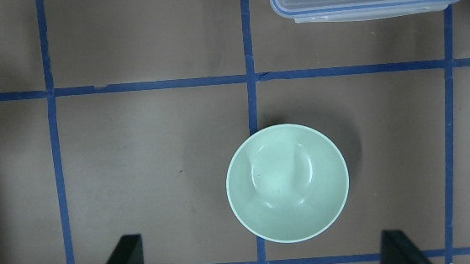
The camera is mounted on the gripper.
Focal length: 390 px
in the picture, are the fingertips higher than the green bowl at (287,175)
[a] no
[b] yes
a
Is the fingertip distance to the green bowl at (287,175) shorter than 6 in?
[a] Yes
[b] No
b
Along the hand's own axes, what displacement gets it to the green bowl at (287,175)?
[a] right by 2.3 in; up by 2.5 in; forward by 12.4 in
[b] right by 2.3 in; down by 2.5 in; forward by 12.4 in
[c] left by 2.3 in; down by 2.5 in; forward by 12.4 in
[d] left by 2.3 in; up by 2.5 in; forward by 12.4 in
b
